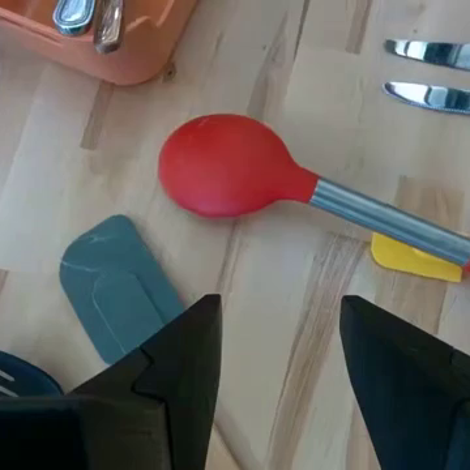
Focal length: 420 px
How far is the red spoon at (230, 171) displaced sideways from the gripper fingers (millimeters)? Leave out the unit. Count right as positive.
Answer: -19
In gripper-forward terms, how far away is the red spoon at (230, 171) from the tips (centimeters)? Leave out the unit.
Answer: 15.3
